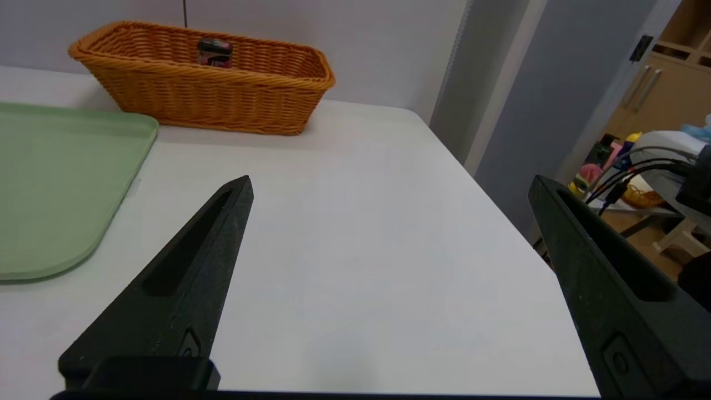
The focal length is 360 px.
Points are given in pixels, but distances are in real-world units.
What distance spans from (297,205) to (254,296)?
12.1 centimetres

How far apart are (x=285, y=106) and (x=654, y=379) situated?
1.458 feet

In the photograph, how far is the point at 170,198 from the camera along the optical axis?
0.333 m

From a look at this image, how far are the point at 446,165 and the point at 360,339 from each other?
320 mm

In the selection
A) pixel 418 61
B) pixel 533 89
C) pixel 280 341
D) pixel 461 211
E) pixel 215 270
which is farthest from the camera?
pixel 533 89

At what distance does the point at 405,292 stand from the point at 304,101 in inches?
11.01

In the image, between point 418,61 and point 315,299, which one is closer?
point 315,299

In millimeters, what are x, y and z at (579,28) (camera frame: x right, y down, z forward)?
(399, -314, 644)

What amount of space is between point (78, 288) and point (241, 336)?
116 millimetres

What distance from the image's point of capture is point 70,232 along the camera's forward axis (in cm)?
27.7

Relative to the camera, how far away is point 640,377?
0.068m

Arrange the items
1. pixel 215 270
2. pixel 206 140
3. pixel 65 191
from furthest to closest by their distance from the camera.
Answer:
pixel 206 140
pixel 65 191
pixel 215 270

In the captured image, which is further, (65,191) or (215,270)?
(65,191)

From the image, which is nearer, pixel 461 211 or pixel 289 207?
pixel 289 207

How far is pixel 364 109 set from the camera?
0.631 meters

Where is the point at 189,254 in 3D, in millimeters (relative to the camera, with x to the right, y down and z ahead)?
(-41, 13, 87)

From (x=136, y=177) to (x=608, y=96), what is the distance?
0.864 meters

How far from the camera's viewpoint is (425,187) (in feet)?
1.451

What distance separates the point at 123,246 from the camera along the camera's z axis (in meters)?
0.277

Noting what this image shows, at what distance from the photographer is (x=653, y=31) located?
761mm

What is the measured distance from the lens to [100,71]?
38.7 centimetres

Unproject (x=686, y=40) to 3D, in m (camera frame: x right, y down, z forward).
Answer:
(2.031, -1.001, 2.218)

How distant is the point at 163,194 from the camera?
337mm
